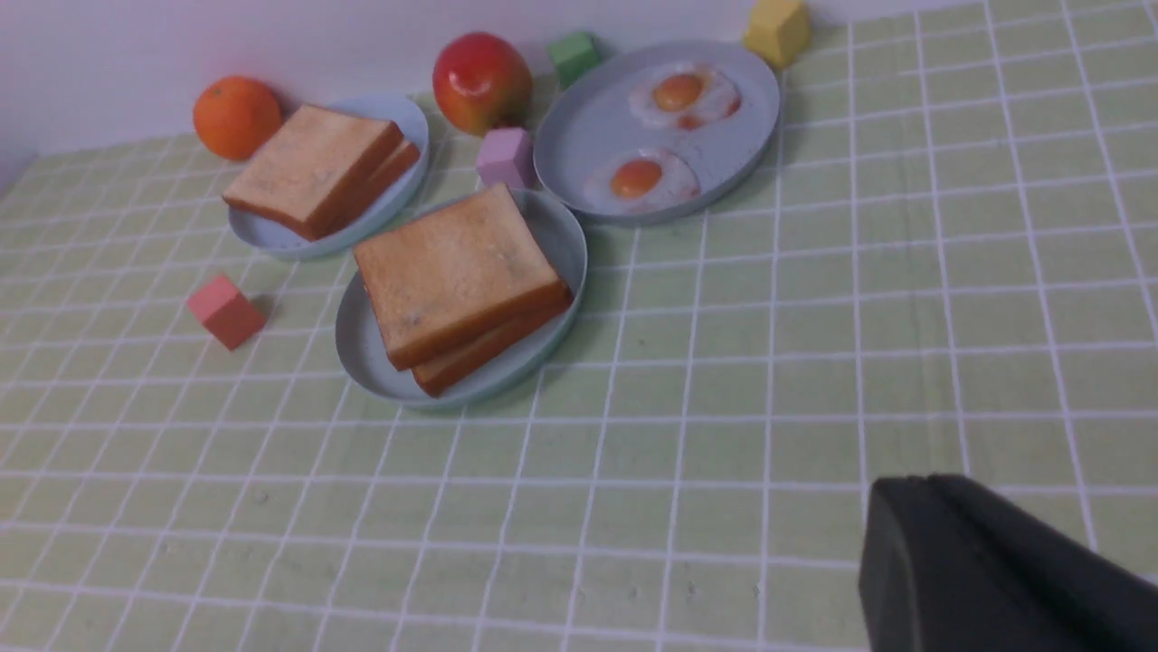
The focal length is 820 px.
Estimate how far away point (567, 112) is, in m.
0.657
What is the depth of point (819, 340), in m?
0.472
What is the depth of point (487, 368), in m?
0.538
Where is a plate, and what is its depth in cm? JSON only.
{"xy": [259, 232], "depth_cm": 70.2}
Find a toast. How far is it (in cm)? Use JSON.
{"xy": [460, 273], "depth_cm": 53.8}
